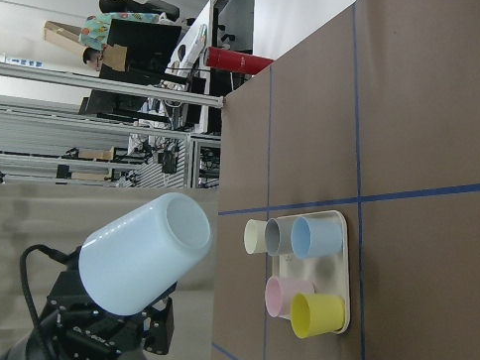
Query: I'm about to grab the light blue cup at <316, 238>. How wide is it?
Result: about 6.4 cm
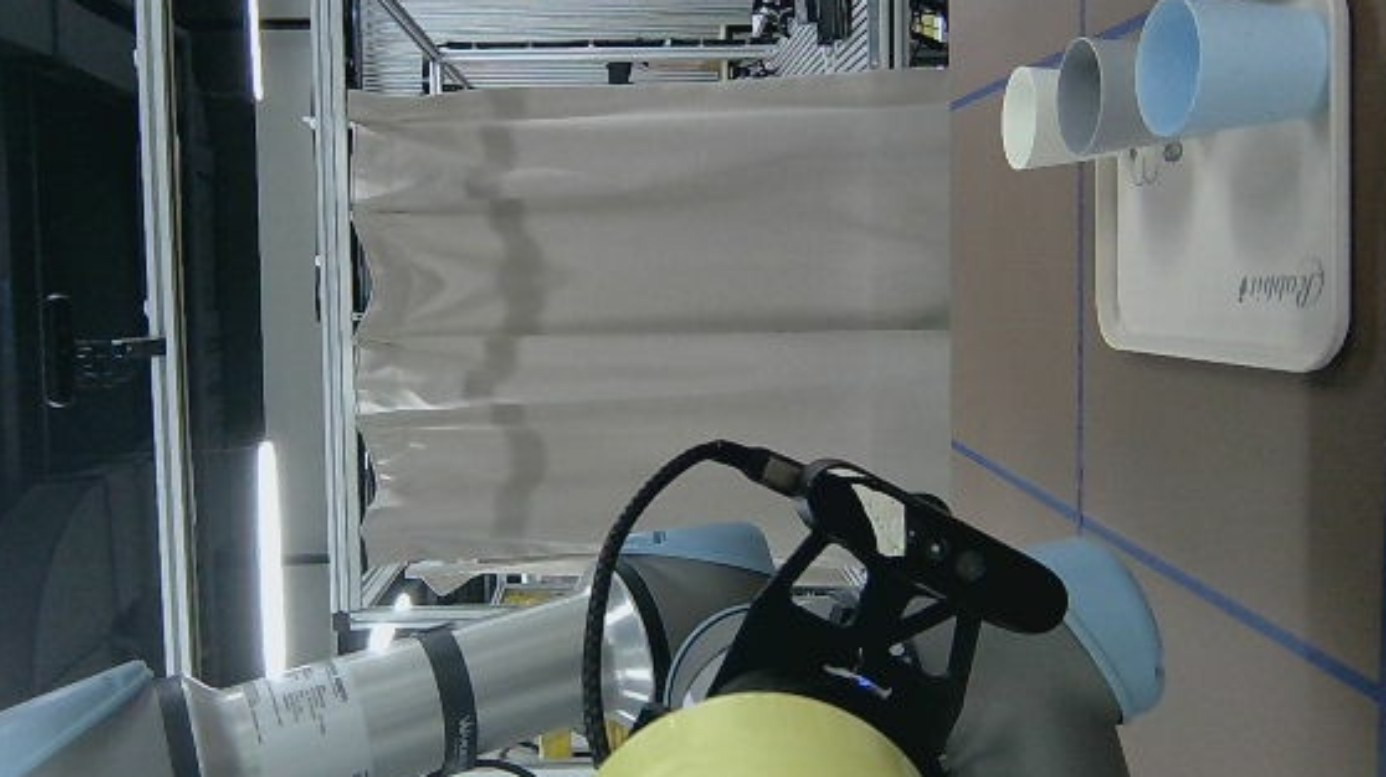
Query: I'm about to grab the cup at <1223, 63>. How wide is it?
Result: about 6.5 cm
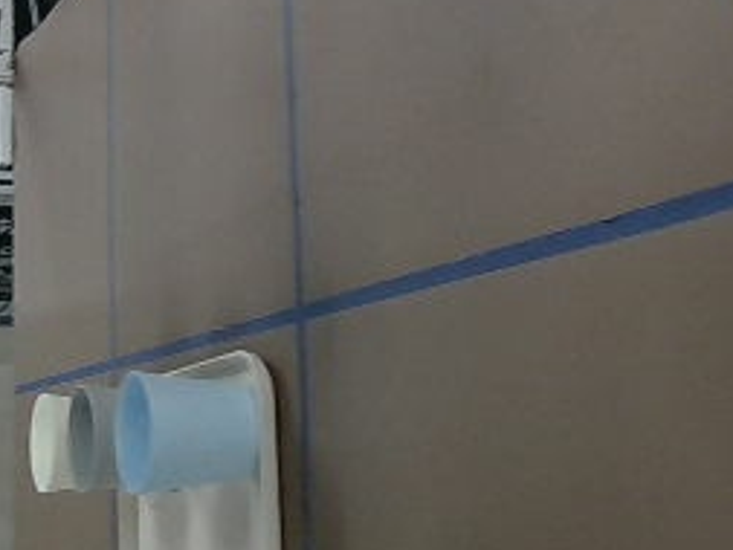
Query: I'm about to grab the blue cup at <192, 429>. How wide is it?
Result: about 6.7 cm
